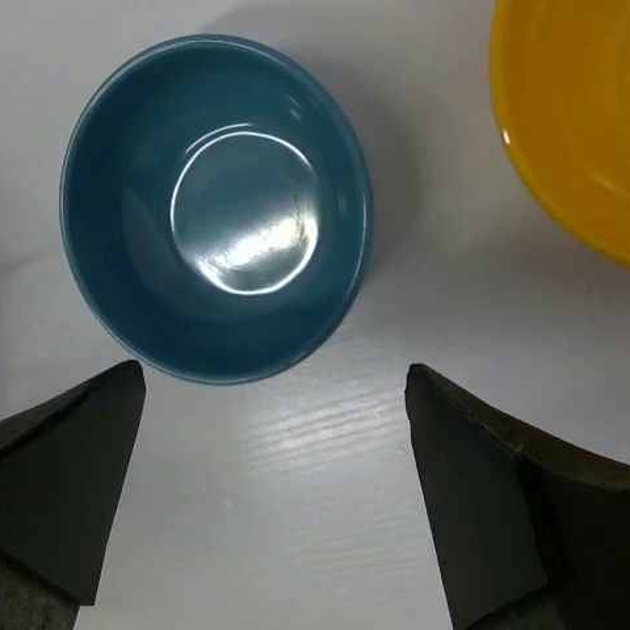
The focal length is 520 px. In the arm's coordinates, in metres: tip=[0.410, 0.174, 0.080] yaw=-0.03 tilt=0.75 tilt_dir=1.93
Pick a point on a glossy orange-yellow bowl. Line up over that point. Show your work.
Glossy orange-yellow bowl: pixel (596, 78)
Going straight down, the gripper lands at: (297, 356)
Offset right in the image ≈ 0.083 m
Offset up in the image ≈ 0.086 m
Image right, in the arm's axes = (cos(yaw), sin(yaw)) = (cos(-0.03), sin(-0.03)) = (1.000, -0.030)
Image up, in the arm's axes = (-sin(yaw), cos(yaw)) = (0.030, 1.000)
Move = offset right × image right + offset up × image up = 0.083 × (1.000, -0.030) + 0.086 × (0.030, 1.000) = (0.086, 0.084) m
Target = tip + move = (0.410, 0.174) + (0.086, 0.084) = (0.496, 0.258) m
Distance to move = √(0.086² + 0.084²) = 0.120 m
Already lined up (within 0.02 m)? 0.120 ≥ 0.02, so no
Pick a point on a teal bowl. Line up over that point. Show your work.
Teal bowl: pixel (217, 196)
Going straight down, the gripper lands at: (297, 356)
Offset right in the image ≈ -0.046 m
Offset up in the image ≈ 0.053 m
Image right, in the arm's axes = (cos(yaw), sin(yaw)) = (cos(-0.03), sin(-0.03)) = (1.000, -0.030)
Image up, in the arm's axes = (-sin(yaw), cos(yaw)) = (0.030, 1.000)
Move = offset right × image right + offset up × image up = -0.046 × (1.000, -0.030) + 0.053 × (0.030, 1.000) = (-0.044, 0.054) m
Target = tip + move = (0.410, 0.174) + (-0.044, 0.054) = (0.366, 0.228) m
Distance to move = √((-0.044)² + 0.054²) = 0.070 m
Already lined up (within 0.02 m)? 0.070 ≥ 0.02, so no
